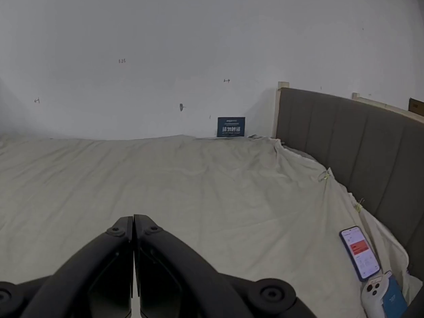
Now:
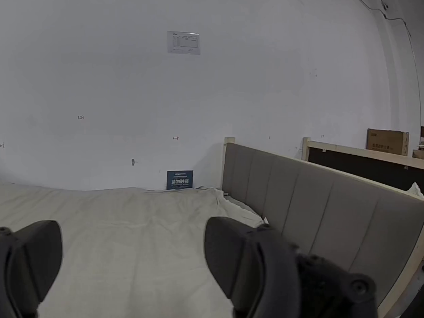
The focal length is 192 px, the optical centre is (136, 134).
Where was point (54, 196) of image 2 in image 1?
[96, 147]
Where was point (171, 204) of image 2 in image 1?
[226, 151]
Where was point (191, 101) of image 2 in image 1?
[241, 42]
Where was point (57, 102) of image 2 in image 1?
[94, 47]
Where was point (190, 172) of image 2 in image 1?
[242, 119]
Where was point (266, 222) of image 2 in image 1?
[331, 173]
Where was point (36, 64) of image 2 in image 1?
[68, 12]
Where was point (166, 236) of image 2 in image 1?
[228, 183]
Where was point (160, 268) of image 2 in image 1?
[228, 219]
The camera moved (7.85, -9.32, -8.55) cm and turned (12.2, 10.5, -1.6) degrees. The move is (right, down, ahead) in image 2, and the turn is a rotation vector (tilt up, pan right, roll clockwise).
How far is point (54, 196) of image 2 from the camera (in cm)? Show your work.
Match in image 1: (96, 147)
Lens distortion: too large to triangulate
Depth by eye ≈ 100.4 cm
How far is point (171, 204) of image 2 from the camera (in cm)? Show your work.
Match in image 1: (226, 151)
Lens distortion: too large to triangulate
Depth by eye ≈ 94.1 cm
